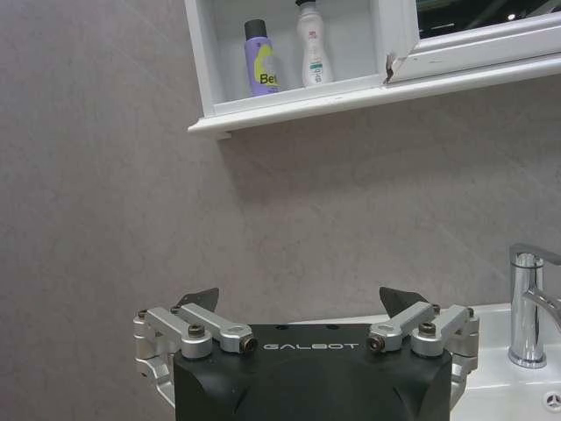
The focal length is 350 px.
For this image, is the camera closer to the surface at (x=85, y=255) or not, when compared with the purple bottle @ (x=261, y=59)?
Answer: No
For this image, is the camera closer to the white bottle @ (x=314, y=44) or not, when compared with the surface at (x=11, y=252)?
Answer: Yes
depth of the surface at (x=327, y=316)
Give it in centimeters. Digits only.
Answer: 65.4
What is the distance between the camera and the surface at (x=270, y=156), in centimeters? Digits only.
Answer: 62.5
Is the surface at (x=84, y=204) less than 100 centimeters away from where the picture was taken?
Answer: Yes
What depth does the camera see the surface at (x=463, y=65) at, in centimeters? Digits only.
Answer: 46.1
